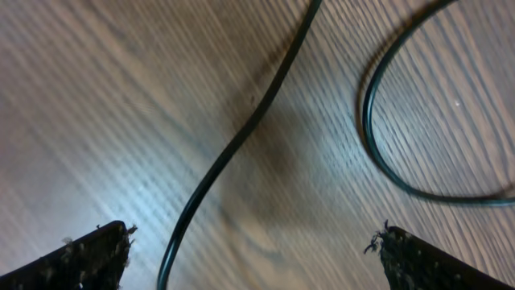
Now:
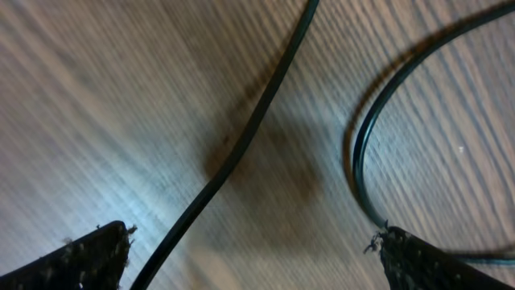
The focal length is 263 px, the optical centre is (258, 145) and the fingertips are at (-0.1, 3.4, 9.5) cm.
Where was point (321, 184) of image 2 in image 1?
[334, 138]
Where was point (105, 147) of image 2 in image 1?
[148, 108]
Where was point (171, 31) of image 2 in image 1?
[205, 6]
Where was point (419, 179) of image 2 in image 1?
[421, 131]
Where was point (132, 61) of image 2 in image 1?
[172, 33]
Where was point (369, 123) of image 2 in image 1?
[373, 86]
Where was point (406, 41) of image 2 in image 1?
[407, 9]
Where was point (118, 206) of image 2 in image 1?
[160, 160]
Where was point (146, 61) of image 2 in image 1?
[183, 33]
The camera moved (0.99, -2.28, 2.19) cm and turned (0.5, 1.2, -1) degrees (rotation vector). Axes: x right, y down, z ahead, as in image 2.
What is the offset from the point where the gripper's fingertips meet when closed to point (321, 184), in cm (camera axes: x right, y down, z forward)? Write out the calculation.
In image 1: (334, 138)
Lens distortion: small
With the camera's turn undone = (334, 138) rotated by (-0.5, -1.2, 1) degrees = (328, 142)
Disparity in y = 142 - 184 = -42 px
Pixels from centre = 142 - 145 = -3 px
Depth = (focal length · move down - pixels from centre · move ahead) / disparity = (263 · (-2.28) - (-3) · 2.19) / (-42) = (-599.64 - (-6.57)) / (-42) = -593.07 / (-42) = 14.1 cm
Right of the camera = (x - centre x) · depth / focal length = (321 - 258) · 14.1 / 263 = 3.4 cm
Down from the camera = (y - centre y) · depth / focal length = (184 - 145) · 14.1 / 263 = 2.1 cm
From the fingertips = (right, down, depth) - fingertips = (3.4, 2.1, 14.1) - (-0.1, 3.4, 9.5) = (3.5, -1.3, 4.6) cm
Between the fingers? no
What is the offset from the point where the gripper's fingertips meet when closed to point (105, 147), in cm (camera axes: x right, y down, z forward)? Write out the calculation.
In image 1: (148, 108)
Lens distortion: small
With the camera's turn undone = (148, 108) rotated by (-0.5, -1.2, 1) degrees = (142, 108)
Disparity in y = 108 - 147 = -39 px
Pixels from centre = 108 - 145 = -37 px
Depth = (focal length · move down - pixels from centre · move ahead) / disparity = (263 · (-2.28) - (-37) · 2.19) / (-39) = (-599.64 - (-81.03)) / (-39) = -518.61 / (-39) = 13.3 cm
Right of the camera = (x - centre x) · depth / focal length = (105 - 258) · 13.3 / 263 = -7.7 cm
Down from the camera = (y - centre y) · depth / focal length = (147 - 145) · 13.3 / 263 = 0.1 cm
From the fingertips = (right, down, depth) - fingertips = (-7.7, 0.1, 13.3) - (-0.1, 3.4, 9.5) = (-7.6, -3.3, 3.8) cm
Between the fingers? no
